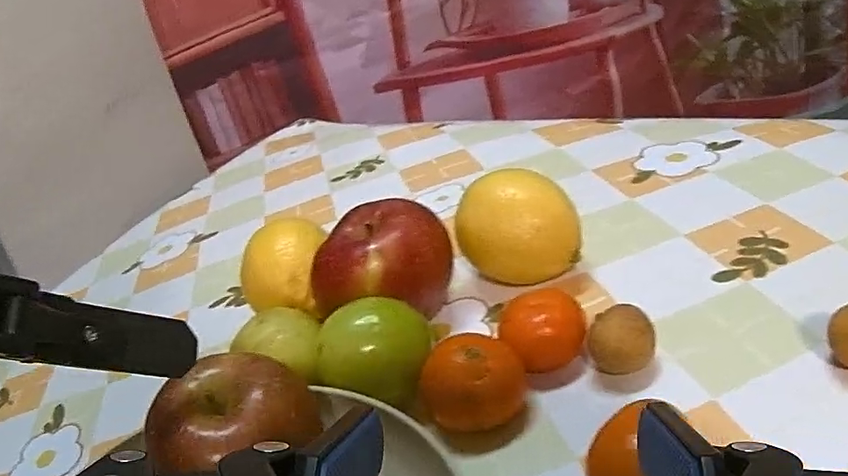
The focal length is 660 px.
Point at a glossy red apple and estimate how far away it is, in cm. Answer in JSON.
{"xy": [387, 254], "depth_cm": 27.9}
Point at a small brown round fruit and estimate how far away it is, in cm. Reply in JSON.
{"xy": [620, 341], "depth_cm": 24.4}
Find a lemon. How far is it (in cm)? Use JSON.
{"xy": [282, 264], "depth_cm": 31.2}
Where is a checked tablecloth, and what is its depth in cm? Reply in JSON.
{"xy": [758, 351], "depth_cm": 24.8}
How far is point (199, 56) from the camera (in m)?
0.807
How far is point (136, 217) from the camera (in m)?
1.159
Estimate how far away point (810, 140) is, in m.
0.398
